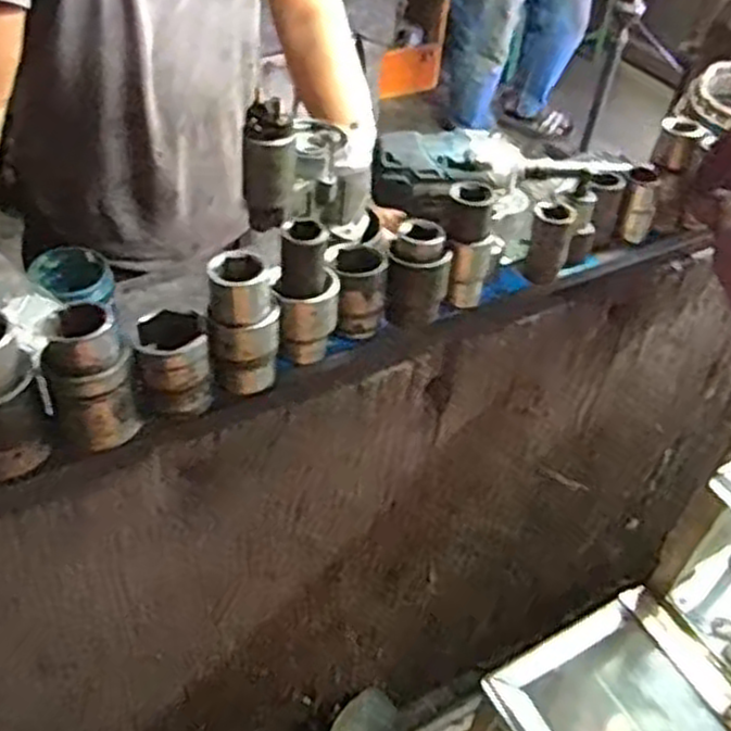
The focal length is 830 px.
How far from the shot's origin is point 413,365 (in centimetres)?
42.0

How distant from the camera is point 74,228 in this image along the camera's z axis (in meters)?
1.168

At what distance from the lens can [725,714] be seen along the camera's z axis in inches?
18.54

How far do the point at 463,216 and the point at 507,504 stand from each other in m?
0.262

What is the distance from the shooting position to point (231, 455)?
1.272ft

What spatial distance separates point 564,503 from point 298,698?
0.243m

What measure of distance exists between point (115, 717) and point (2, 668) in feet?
0.367

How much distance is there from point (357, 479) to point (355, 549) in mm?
71

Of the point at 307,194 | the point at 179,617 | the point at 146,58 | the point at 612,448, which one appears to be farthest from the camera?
the point at 146,58

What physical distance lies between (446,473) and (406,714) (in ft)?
1.098

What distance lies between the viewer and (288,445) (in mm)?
405

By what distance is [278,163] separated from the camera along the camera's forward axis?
815 millimetres

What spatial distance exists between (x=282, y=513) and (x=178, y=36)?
758mm

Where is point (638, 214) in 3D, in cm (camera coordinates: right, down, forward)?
(14.8, -8.2, 46.0)

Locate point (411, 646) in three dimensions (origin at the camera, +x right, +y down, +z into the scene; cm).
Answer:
(3.5, 21.7, 65.2)

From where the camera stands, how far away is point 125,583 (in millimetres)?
406

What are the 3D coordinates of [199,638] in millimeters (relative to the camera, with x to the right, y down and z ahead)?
(-96, 157, 477)

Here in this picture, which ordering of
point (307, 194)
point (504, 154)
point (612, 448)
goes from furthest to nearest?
point (307, 194) > point (504, 154) > point (612, 448)

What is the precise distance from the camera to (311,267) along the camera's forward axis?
14.07 inches

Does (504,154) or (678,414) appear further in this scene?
(504,154)

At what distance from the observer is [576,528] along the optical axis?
0.689m

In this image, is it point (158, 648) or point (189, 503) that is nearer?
point (189, 503)

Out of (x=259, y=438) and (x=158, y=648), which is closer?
(x=259, y=438)
